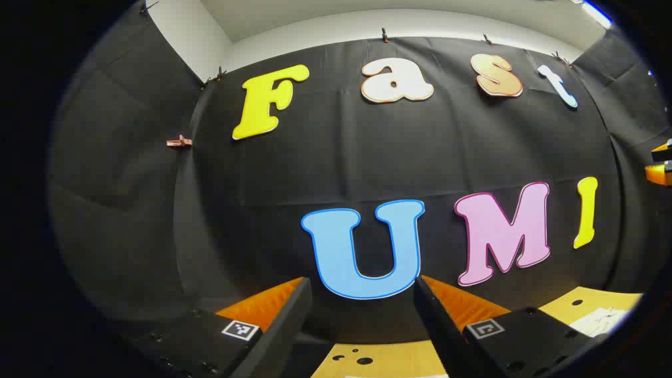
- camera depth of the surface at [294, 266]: 60.0 cm
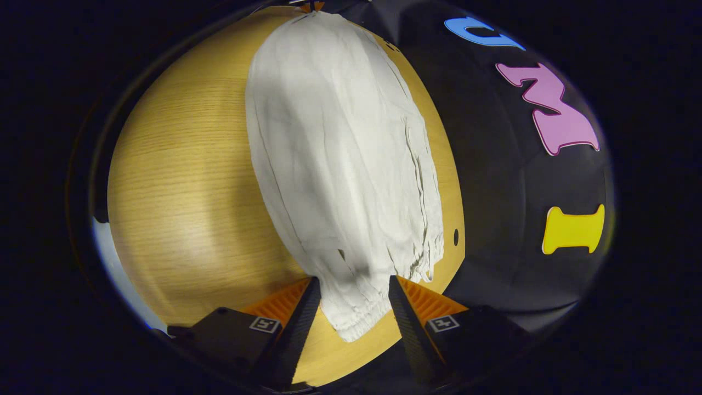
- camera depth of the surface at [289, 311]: 7.8 cm
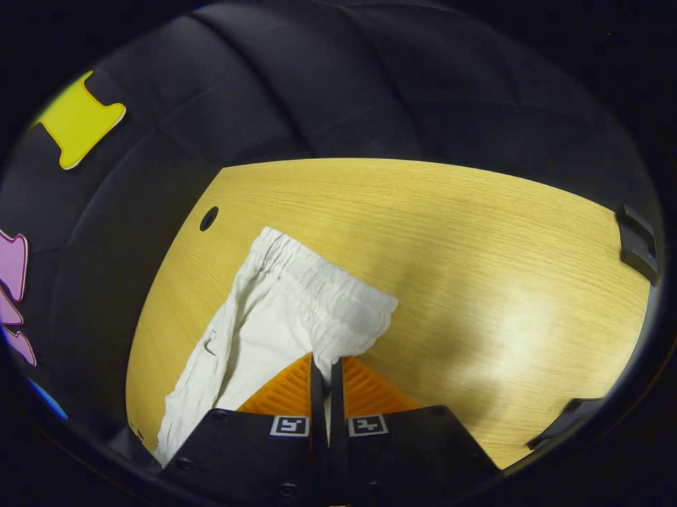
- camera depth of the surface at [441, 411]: 5.6 cm
